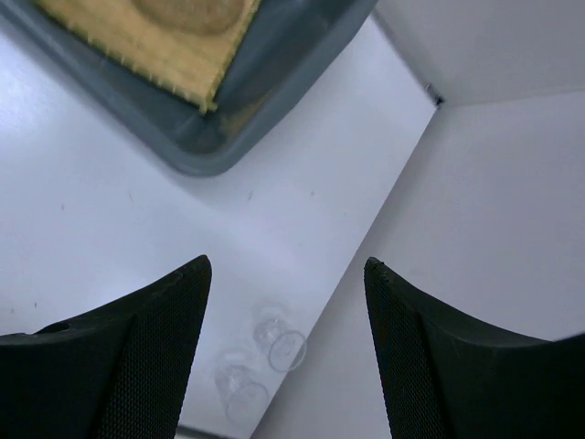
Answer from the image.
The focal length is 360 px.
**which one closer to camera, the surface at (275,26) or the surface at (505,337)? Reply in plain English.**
The nearer one is the surface at (505,337).

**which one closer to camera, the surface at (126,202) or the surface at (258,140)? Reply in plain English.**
The nearer one is the surface at (258,140).

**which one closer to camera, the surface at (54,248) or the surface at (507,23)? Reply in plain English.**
The nearer one is the surface at (54,248).

